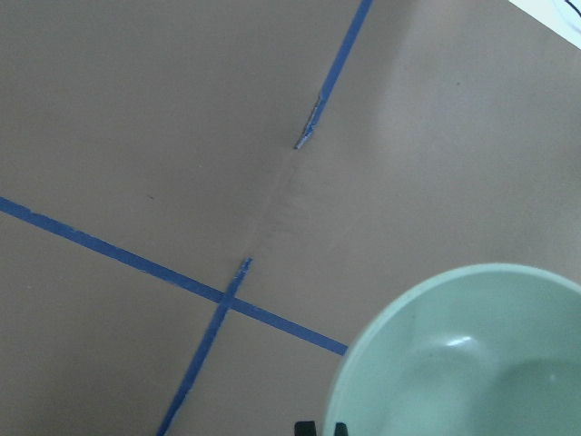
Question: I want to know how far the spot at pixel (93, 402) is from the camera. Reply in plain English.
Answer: The estimated depth of the spot at pixel (93, 402) from the camera is 32.3 centimetres.

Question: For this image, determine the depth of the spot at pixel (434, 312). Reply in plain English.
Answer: From the lens, the spot at pixel (434, 312) is about 19.3 centimetres away.

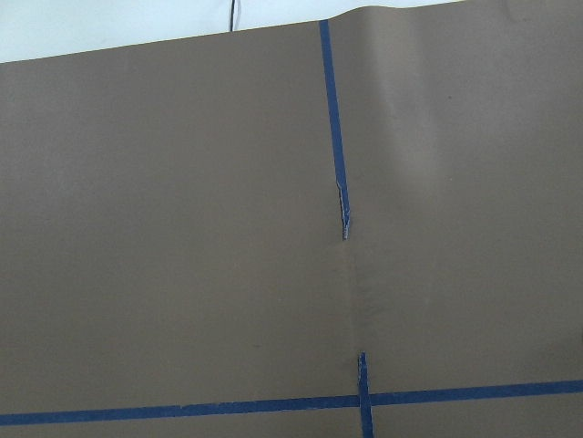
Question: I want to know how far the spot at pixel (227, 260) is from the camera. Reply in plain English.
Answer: The estimated depth of the spot at pixel (227, 260) from the camera is 42.1 centimetres.

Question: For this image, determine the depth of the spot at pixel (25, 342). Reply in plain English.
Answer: From the lens, the spot at pixel (25, 342) is about 42.2 centimetres away.

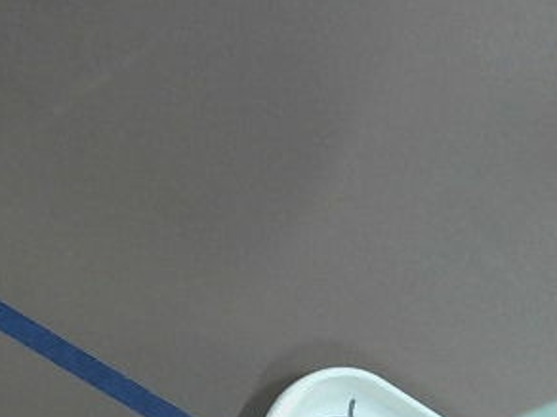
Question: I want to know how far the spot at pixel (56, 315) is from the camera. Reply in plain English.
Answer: The estimated depth of the spot at pixel (56, 315) from the camera is 34.2 centimetres.

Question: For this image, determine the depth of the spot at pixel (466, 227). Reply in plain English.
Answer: From the lens, the spot at pixel (466, 227) is about 40.2 centimetres away.

